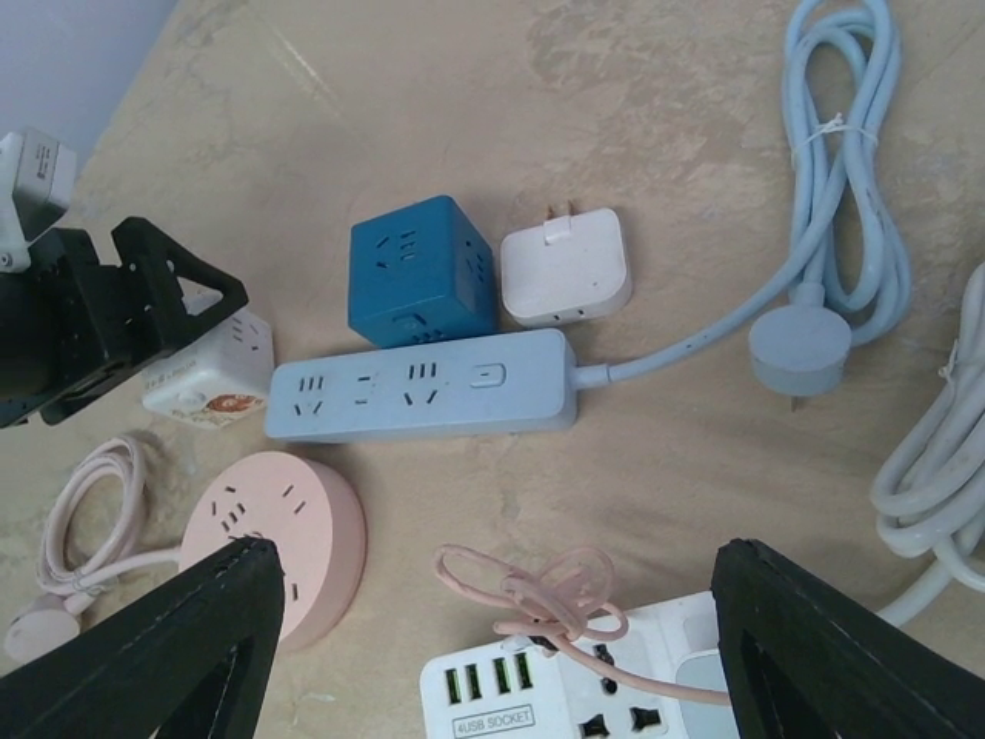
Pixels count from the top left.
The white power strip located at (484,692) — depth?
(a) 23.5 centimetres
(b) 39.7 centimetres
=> (a) 23.5 centimetres
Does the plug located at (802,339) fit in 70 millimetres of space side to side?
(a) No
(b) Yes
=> (b) Yes
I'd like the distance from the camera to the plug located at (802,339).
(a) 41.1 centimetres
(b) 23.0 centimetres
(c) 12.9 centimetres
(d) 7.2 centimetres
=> (b) 23.0 centimetres
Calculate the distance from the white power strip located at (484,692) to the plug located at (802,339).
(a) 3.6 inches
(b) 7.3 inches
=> (b) 7.3 inches
